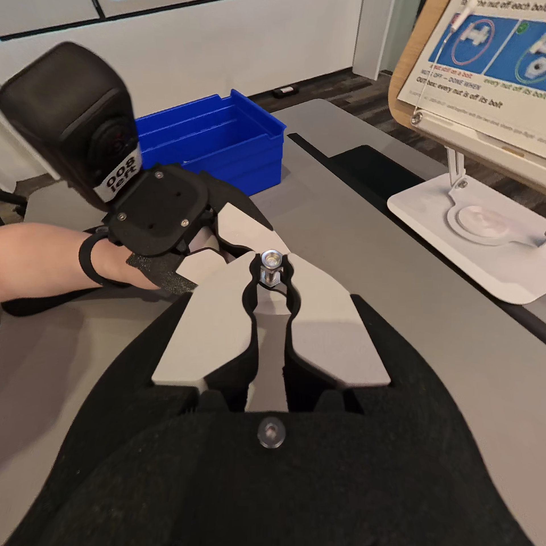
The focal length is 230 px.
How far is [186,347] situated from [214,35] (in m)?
2.983

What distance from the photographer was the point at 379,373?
0.065 m

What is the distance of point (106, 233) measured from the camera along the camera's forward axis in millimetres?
246

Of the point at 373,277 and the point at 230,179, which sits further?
the point at 230,179

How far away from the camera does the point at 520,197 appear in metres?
1.355

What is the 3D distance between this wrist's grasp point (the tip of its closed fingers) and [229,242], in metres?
0.041

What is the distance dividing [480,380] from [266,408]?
215mm

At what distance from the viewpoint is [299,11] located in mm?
2218

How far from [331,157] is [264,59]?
272.7 cm

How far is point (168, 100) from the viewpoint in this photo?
2.231m

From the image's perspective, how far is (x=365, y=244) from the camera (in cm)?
34.0

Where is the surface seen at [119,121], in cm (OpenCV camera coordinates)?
(-7.0, -6.9, 10.5)

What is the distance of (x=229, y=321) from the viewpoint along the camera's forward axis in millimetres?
81

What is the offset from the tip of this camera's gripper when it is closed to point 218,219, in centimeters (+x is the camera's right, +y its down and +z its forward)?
(-4.0, -3.0, 2.7)

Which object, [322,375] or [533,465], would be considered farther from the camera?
[533,465]

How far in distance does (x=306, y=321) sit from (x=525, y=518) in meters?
0.266

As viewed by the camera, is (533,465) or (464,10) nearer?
(533,465)

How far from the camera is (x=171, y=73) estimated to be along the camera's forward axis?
210.6cm

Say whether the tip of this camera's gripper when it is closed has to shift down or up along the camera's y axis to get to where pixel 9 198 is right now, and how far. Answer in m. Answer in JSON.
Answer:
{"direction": "up", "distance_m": 0.454}

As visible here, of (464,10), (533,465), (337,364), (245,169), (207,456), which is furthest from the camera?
(245,169)

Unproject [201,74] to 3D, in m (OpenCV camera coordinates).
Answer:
(-0.686, -1.915, 2.206)

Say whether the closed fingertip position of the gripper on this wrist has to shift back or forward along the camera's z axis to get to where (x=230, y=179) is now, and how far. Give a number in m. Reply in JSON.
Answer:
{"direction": "forward", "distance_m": 0.234}

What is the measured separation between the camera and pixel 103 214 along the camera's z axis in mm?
438

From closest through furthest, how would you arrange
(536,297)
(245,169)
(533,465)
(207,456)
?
(207,456)
(533,465)
(536,297)
(245,169)

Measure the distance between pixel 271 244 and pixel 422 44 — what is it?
297mm

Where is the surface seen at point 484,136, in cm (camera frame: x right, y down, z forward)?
(20.5, -13.3, 22.2)

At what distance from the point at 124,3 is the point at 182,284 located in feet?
9.208
